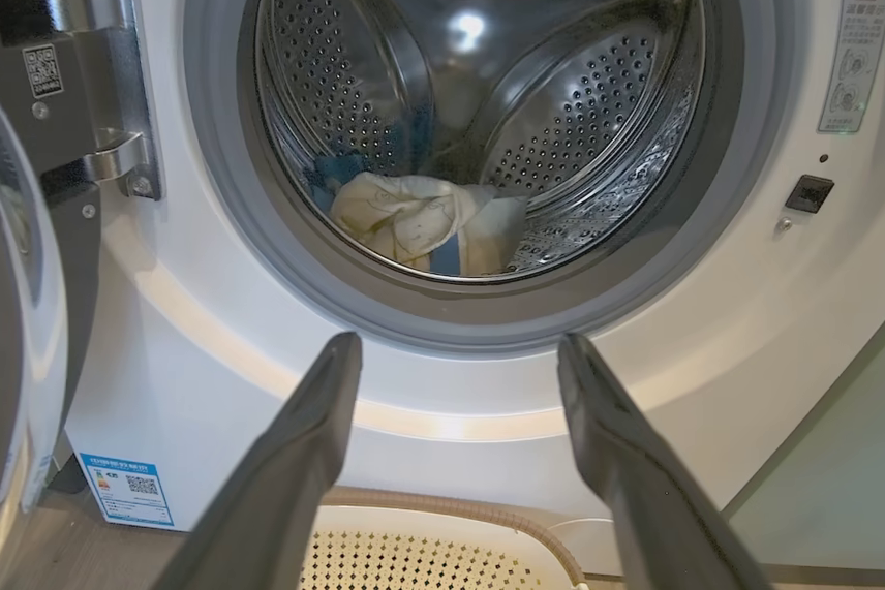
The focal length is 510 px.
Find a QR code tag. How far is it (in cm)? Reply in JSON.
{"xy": [41, 70], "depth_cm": 20.8}
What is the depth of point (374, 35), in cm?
56.7
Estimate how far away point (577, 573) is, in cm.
40.8
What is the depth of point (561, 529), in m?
0.481
